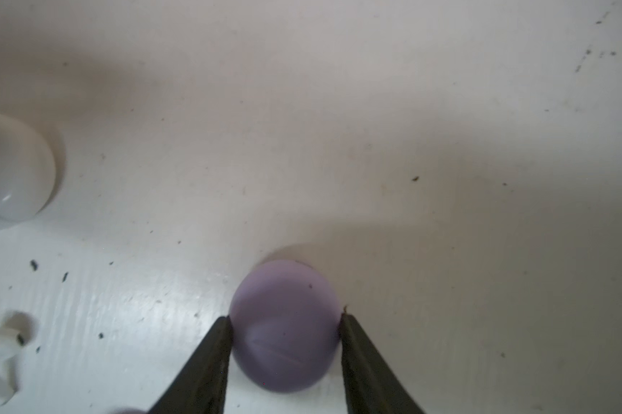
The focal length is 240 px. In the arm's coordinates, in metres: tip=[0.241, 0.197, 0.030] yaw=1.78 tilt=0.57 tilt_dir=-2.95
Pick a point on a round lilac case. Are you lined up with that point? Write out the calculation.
Round lilac case: at (285, 311)
Spot straight below the gripper: (282, 329)
Gap right in the picture ≈ 0.000 m
Gap up in the picture ≈ 0.007 m
Picture right, in the arm's axes = (cos(yaw), sin(yaw)) = (cos(1.78), sin(1.78)) = (-0.208, 0.978)
Picture up, in the arm's axes = (-sin(yaw), cos(yaw)) = (-0.978, -0.208)
Move = gap right × picture right + gap up × picture up = 0.000 × (-0.208, 0.978) + 0.007 × (-0.978, -0.208) = (-0.007, -0.001) m
New position = tip + move = (0.241, 0.197) + (-0.007, -0.001) = (0.234, 0.196) m
Distance to move = √((-0.007)² + (-0.001)²) = 0.007 m
Lined up (within 0.02 m)? 0.007 < 0.02, so yes
